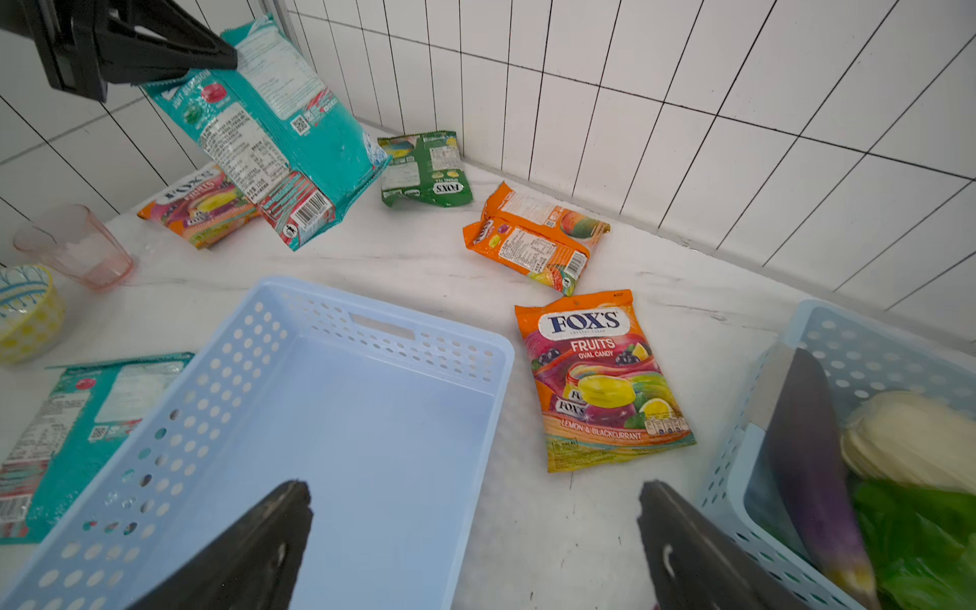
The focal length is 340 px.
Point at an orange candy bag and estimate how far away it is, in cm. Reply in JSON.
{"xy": [611, 414], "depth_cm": 31.0}
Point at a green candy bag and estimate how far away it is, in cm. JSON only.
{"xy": [425, 176], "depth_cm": 52.2}
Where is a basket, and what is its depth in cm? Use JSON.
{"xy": [347, 392], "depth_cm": 34.3}
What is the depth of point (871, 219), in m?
0.361
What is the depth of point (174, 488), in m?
0.279
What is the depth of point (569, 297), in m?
0.395
